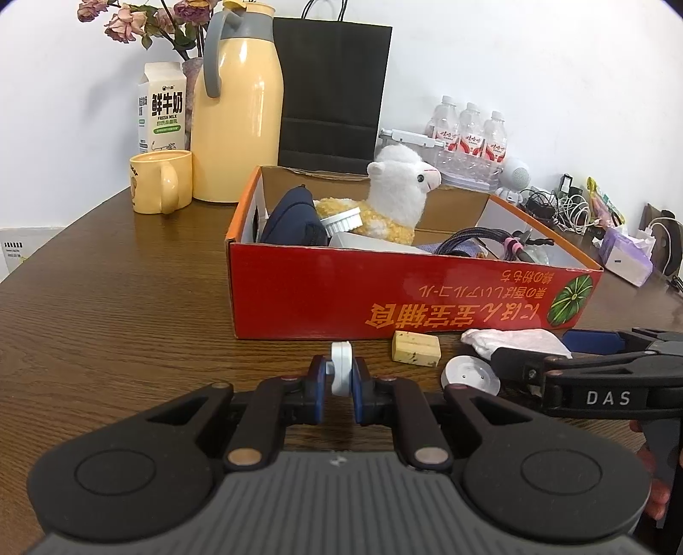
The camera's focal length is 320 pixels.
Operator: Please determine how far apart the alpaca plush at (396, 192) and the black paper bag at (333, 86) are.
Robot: About 346 mm
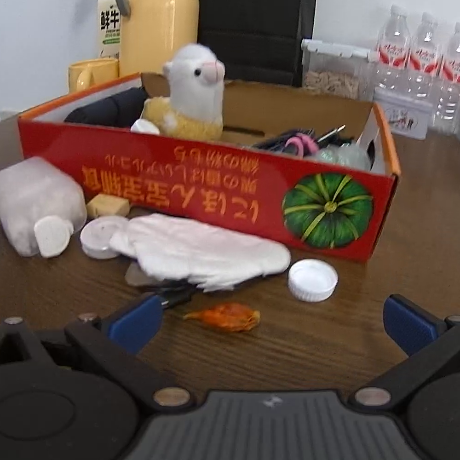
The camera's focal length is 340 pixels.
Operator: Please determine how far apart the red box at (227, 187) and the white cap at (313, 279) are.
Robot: About 83 mm
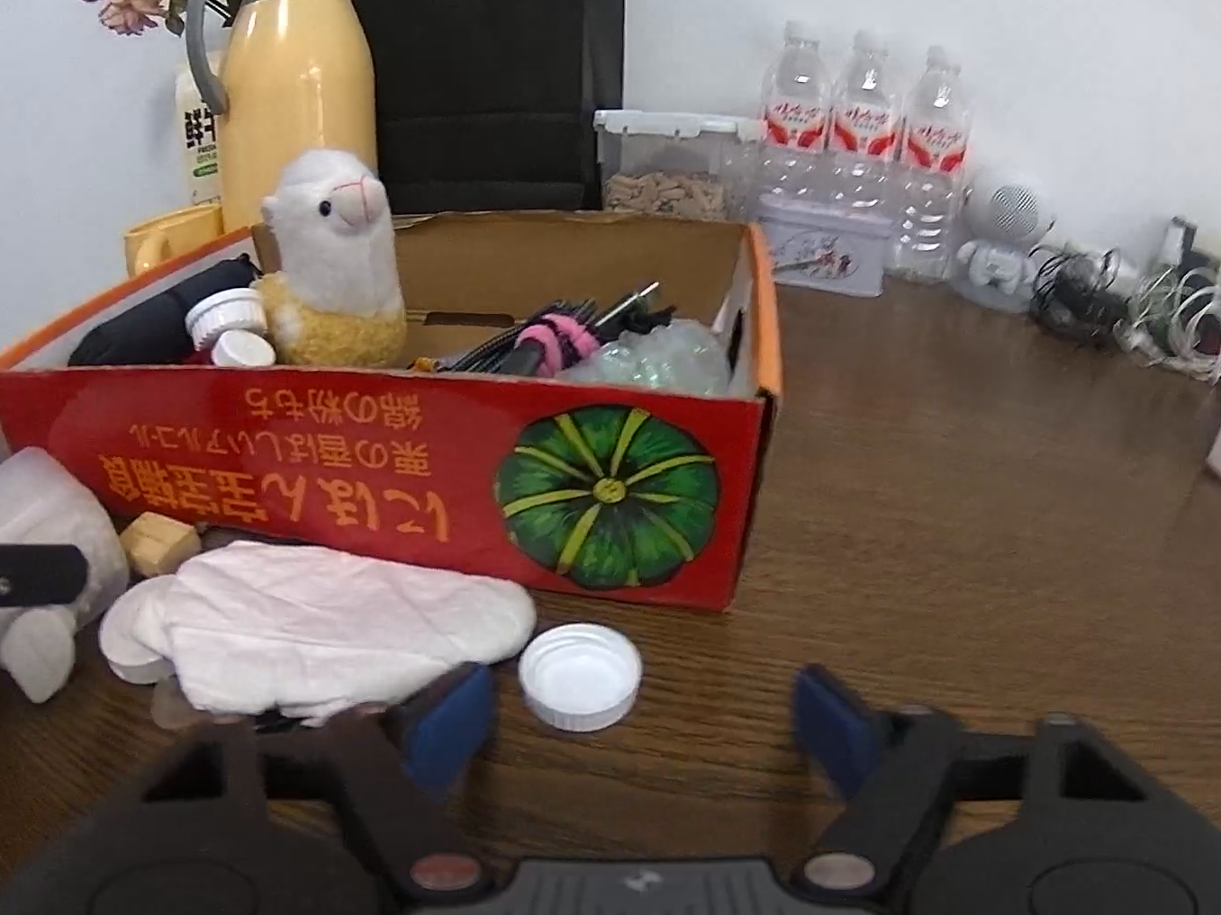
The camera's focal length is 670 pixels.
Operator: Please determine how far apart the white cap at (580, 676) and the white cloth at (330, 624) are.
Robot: About 66 mm
